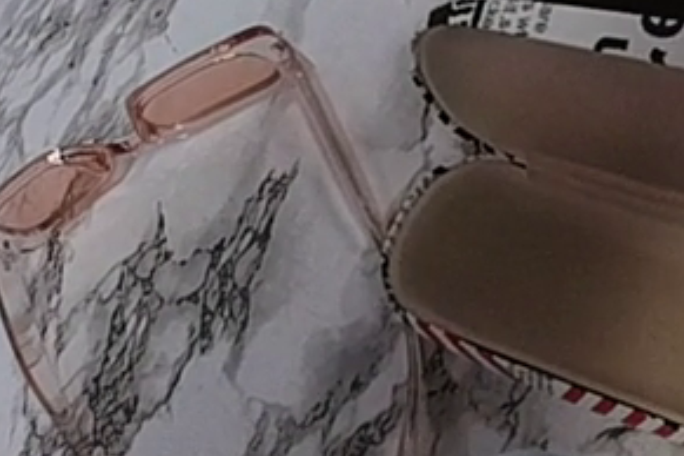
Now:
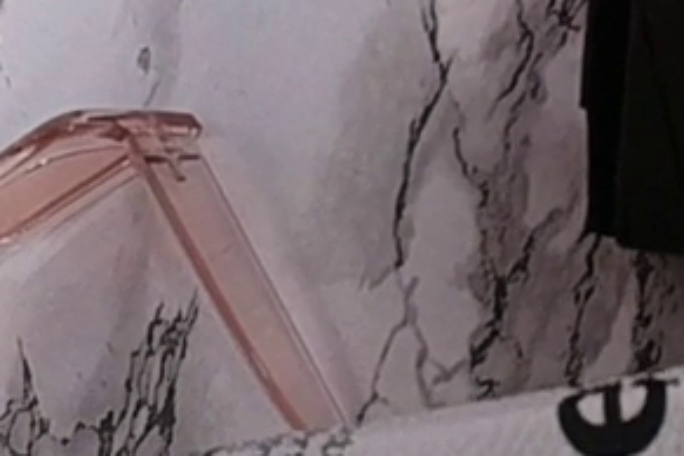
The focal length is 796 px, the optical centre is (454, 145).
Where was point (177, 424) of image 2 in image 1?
[272, 239]
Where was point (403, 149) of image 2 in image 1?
hidden
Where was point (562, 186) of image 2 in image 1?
hidden
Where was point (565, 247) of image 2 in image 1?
hidden
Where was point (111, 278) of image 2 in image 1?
[239, 158]
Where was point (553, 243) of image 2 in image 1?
hidden
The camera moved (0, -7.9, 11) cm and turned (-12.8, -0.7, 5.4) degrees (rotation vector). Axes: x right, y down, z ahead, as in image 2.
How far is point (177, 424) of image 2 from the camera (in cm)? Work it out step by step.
Match in image 1: (272, 239)
Lens distortion: too large to triangulate
Depth by eye ~ 15.1 cm
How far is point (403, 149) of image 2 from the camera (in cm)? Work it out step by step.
Match in image 1: hidden, so can't triangulate
Depth by eye ~ 14.3 cm
